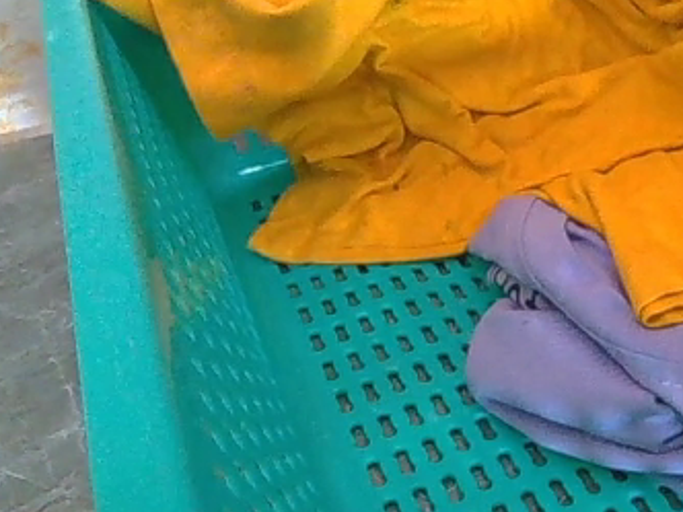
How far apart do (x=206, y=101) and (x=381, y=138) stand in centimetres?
6.9

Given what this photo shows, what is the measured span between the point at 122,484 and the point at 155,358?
0.084 ft

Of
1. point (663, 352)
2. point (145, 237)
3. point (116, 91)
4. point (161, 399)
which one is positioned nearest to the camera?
point (161, 399)

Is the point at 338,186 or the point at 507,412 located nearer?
the point at 507,412

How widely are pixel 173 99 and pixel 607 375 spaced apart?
0.195 m

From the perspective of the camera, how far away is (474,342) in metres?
0.250

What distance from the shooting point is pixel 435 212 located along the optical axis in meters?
0.308

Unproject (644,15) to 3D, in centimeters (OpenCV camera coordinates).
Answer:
(11.9, -9.5, 30.1)

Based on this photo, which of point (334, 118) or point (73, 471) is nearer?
point (73, 471)

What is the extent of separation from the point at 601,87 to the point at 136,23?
0.577 feet

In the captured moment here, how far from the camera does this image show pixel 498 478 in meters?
0.231

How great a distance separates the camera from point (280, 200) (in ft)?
1.112

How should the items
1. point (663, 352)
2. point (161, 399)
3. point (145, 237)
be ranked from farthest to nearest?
point (663, 352), point (145, 237), point (161, 399)

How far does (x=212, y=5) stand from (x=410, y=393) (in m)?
0.148

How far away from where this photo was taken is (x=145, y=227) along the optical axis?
0.618 feet

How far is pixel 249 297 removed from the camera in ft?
0.987

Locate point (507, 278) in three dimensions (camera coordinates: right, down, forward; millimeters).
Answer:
(58, 8, 274)

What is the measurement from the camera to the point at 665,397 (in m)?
0.209

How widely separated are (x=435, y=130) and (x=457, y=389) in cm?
10.9

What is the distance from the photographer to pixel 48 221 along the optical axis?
37.4 cm

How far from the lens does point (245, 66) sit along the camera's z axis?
0.943ft

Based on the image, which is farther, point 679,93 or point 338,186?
point 338,186

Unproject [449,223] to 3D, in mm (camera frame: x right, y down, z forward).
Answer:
(41, -12, 303)
